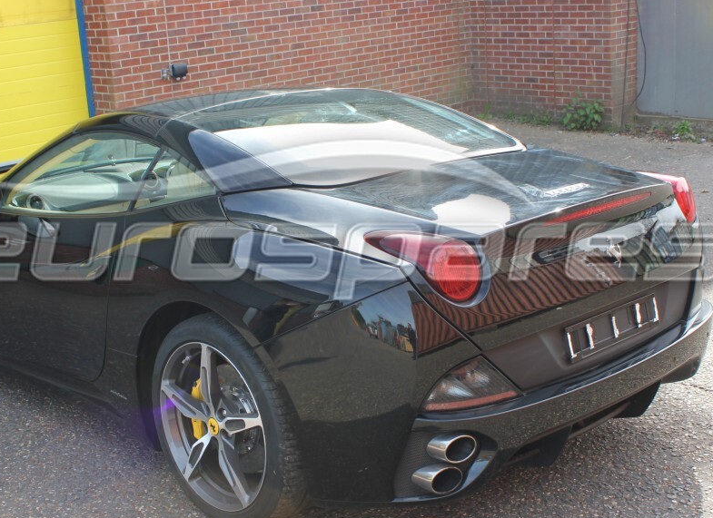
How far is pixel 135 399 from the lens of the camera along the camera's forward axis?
12.5 feet

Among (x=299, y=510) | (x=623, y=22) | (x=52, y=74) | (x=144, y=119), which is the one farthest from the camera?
(x=623, y=22)

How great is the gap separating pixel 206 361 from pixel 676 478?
1.71 m

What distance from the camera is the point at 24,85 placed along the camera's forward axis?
30.0 feet

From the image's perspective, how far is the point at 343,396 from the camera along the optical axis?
313 cm

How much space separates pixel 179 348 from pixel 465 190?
113cm

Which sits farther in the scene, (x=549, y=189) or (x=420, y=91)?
(x=420, y=91)

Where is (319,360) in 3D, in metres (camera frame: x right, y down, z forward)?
(-0.11, 0.31, 3.13)

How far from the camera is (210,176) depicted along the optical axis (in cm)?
373

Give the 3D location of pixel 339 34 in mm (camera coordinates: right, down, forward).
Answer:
(-184, -2397, 11023)

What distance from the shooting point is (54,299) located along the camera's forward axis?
4097mm

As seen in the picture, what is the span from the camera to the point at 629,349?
352 centimetres

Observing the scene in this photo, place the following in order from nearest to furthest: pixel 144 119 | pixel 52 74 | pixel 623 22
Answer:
pixel 144 119, pixel 52 74, pixel 623 22

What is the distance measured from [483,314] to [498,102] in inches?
372

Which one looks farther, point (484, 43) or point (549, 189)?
point (484, 43)

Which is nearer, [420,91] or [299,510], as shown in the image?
[299,510]

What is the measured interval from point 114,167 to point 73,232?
37 cm

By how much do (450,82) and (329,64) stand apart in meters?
1.89

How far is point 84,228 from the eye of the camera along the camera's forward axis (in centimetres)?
399

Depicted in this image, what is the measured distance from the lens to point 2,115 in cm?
907

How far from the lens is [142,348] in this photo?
3741mm

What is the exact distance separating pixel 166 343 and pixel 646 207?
1729mm

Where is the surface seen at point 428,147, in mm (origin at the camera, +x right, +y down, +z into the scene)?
(283, -442, 4109)
